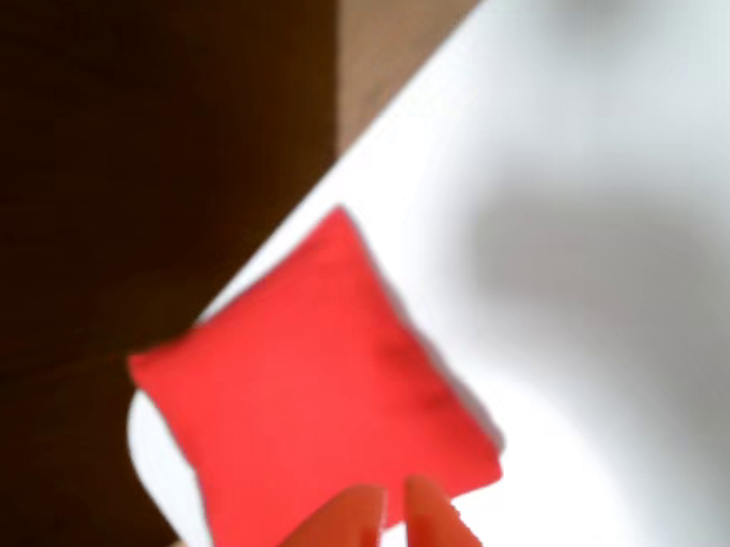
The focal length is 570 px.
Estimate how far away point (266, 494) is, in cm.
17.5
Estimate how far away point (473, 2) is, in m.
0.73
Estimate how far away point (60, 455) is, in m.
0.39
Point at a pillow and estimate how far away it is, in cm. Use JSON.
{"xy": [303, 394], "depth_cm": 17.8}
